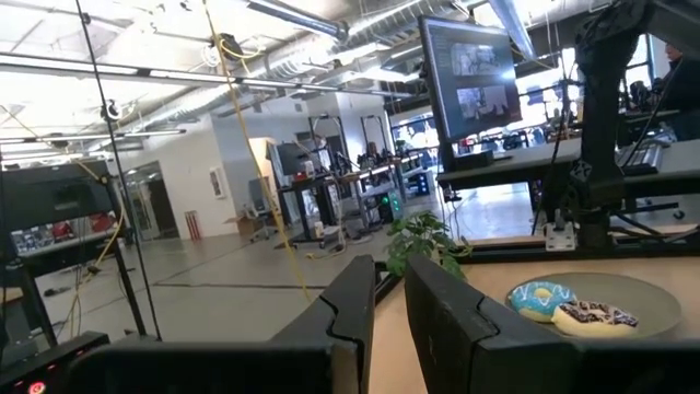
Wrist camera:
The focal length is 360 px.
Vertical direction from the gripper's centerline to the tiny cream donut @ column 586, row 319 in wrist view: down
the tiny cream donut @ column 586, row 319 offset from gripper (L/R): 265 millimetres to the right
